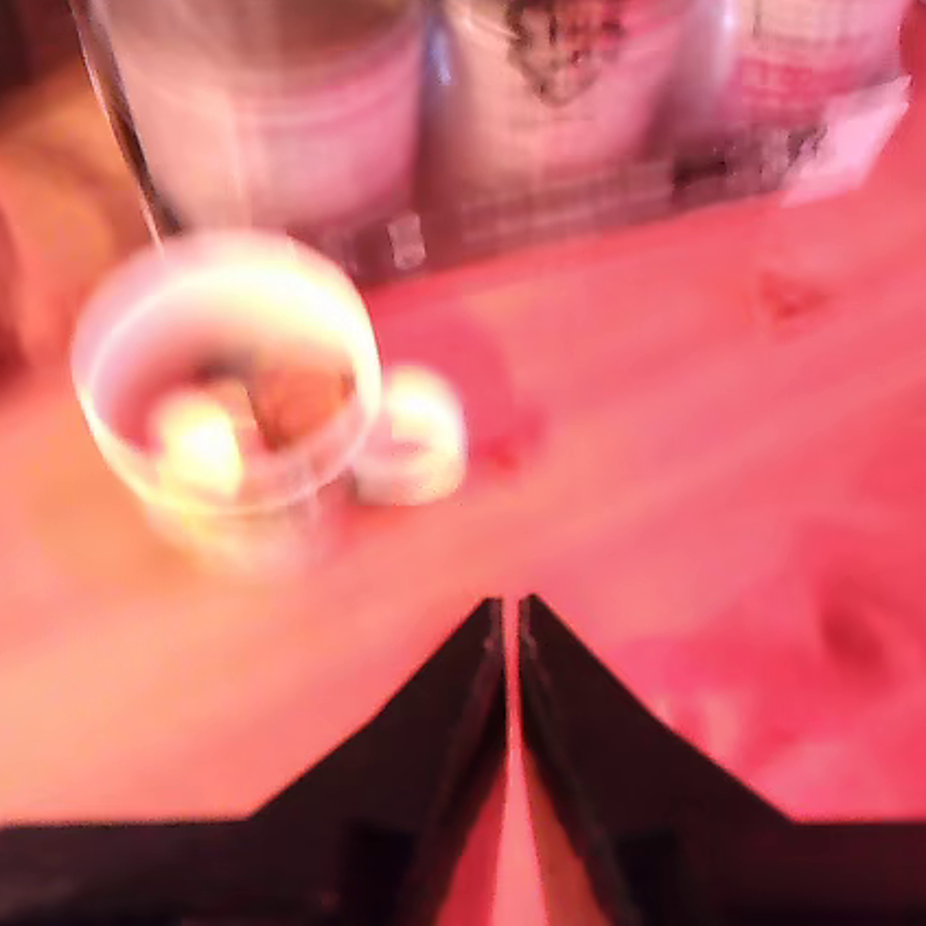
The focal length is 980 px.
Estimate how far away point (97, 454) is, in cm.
34.9
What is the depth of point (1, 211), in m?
0.397
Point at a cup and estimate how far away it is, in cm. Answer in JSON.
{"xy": [206, 296], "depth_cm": 30.2}
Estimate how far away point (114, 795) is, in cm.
29.4
